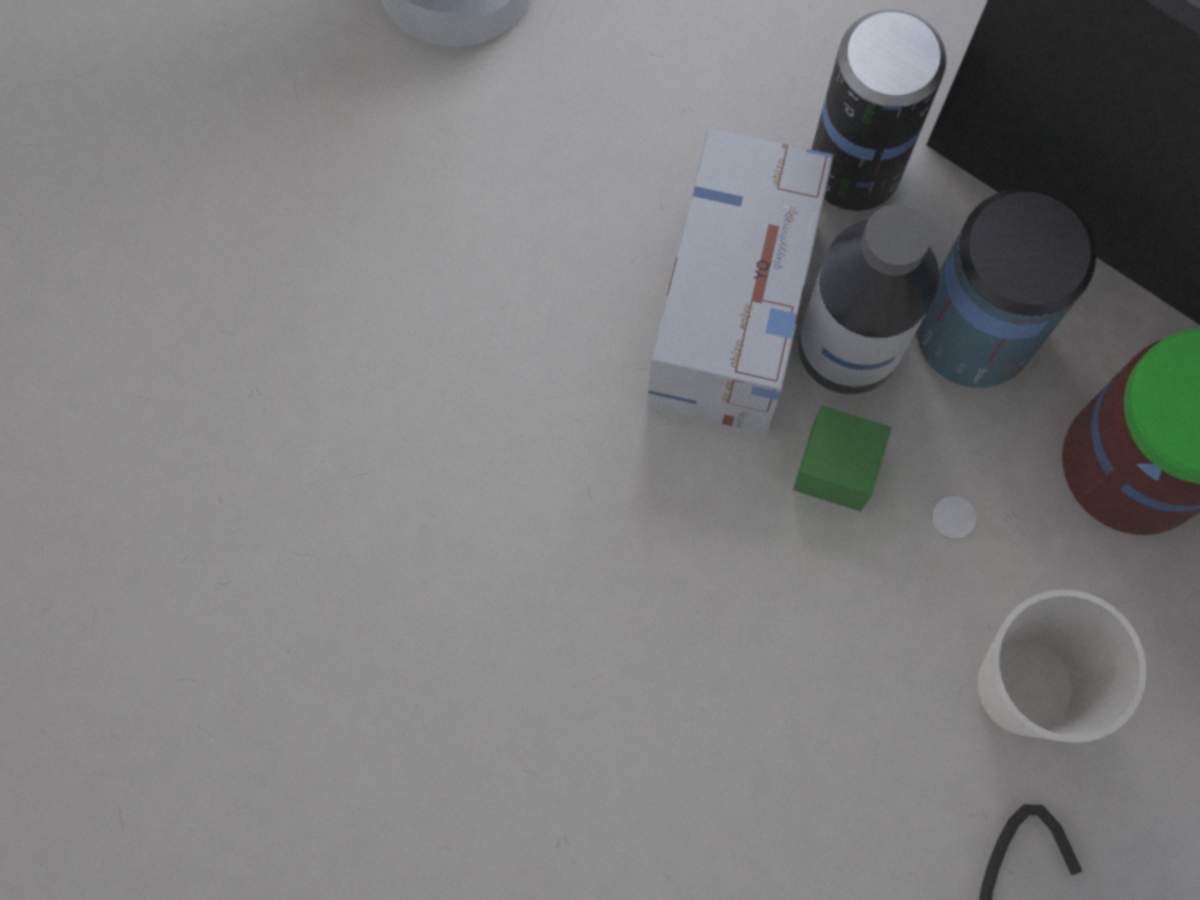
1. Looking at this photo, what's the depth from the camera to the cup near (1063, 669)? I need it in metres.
About 0.845 m
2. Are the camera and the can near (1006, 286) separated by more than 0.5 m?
Yes
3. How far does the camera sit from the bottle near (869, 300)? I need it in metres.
About 0.774 m
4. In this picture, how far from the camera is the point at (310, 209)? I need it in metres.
About 0.919 m
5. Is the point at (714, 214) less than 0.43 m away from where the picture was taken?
No
